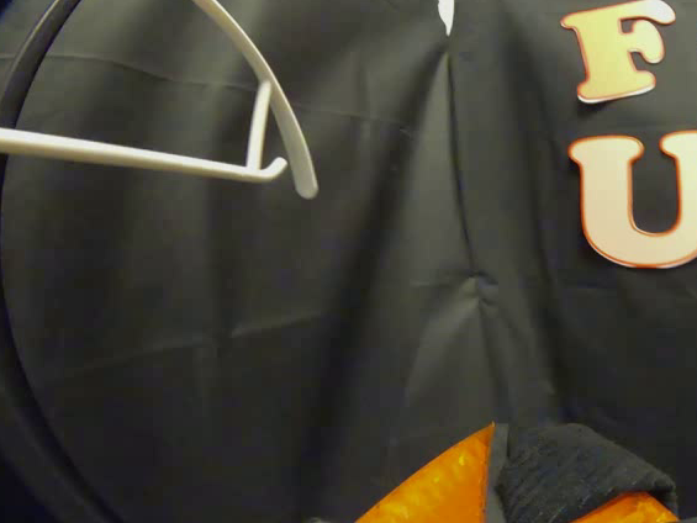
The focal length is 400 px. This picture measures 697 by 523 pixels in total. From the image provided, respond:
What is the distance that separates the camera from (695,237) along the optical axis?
1.639 feet

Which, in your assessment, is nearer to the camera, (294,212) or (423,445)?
(294,212)

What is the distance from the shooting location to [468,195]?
0.921 metres

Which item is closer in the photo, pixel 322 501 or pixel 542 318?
pixel 322 501

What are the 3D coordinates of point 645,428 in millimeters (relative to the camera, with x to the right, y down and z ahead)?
(563, 419, 574)

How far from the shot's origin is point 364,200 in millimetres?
749

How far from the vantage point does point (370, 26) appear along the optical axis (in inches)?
30.51

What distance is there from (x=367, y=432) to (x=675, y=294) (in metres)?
0.673

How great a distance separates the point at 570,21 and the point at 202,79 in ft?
2.828

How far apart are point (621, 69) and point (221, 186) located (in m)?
0.829

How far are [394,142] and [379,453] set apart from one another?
2.414 ft

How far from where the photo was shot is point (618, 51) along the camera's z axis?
0.609 m

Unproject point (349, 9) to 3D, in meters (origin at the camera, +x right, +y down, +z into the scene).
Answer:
(-0.065, -0.618, 0.724)

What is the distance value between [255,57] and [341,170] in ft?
1.731

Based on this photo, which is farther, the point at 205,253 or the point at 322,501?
the point at 322,501

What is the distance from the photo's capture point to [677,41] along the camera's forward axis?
1.617 ft

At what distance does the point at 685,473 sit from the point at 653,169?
76.4 cm

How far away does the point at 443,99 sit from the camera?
93.2 cm

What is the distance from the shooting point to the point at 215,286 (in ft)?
1.726

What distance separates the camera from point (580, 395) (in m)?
0.714

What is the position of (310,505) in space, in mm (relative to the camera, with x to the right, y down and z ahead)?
(-130, 500, 614)
